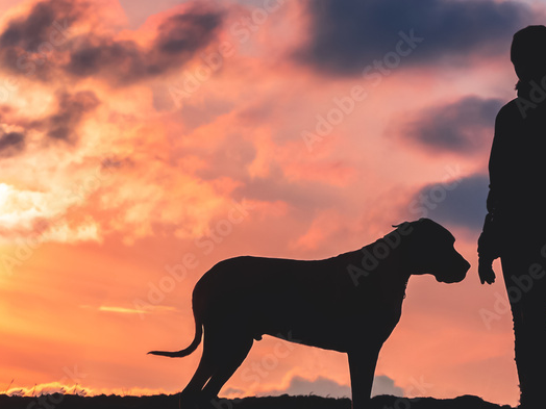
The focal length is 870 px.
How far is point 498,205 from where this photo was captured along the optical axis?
7397 mm

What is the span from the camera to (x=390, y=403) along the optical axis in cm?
1064

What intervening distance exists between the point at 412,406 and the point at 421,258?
1.88 metres

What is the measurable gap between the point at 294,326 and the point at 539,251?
3.63 metres

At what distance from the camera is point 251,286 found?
9793mm

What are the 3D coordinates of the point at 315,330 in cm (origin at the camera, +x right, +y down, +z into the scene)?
(48, 143, 986)

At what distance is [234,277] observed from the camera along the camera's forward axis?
983 centimetres

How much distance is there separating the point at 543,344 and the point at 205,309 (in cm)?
411

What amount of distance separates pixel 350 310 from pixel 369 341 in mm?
415

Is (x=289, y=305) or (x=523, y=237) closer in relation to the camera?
(x=523, y=237)

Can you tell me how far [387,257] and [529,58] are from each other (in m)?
3.57

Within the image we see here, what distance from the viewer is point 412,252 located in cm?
1011

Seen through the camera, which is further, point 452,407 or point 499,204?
point 452,407

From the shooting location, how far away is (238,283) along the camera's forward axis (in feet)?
32.2

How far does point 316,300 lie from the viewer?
985 centimetres

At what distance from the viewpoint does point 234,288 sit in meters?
9.77

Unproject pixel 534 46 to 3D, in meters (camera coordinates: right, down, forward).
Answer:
(2.14, -1.30, 7.06)

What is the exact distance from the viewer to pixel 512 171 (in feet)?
23.7

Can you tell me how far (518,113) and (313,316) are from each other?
3.65 metres

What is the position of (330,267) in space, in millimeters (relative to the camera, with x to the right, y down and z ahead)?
(671, 735, 10068)
